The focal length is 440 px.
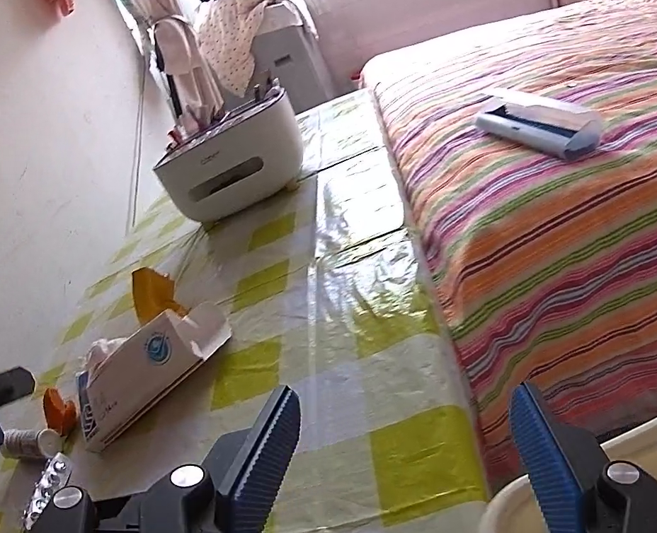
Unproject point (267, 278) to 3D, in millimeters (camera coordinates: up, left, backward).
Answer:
(-11, 56, -399)

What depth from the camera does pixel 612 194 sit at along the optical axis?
0.279 m

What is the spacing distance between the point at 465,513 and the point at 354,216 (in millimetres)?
314

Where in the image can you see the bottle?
[30,440]

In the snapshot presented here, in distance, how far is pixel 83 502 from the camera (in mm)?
69

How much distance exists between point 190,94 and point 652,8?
5.676ft

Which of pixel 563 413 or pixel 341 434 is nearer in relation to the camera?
pixel 341 434

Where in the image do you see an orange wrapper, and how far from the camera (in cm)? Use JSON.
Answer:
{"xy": [153, 291], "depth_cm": 39.5}

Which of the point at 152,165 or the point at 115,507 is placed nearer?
the point at 115,507

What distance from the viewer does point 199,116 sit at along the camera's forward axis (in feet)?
2.045

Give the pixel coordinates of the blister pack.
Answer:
(44, 489)

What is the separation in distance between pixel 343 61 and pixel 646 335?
101.85 inches

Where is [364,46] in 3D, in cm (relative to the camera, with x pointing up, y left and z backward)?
(137.0, -18.0, -245.9)

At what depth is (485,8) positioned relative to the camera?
2275 mm

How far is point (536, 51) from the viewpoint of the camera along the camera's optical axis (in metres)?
0.677

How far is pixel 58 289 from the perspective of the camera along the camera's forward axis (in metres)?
0.863

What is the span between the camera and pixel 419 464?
182 millimetres

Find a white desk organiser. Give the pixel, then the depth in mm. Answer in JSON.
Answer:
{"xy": [232, 153], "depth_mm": 526}

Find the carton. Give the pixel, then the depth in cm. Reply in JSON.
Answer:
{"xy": [149, 375], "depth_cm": 29.6}

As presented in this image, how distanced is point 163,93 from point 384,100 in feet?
3.858

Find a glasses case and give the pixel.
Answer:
(539,124)

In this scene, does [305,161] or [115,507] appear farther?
[305,161]

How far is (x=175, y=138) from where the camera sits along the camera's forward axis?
0.623 m
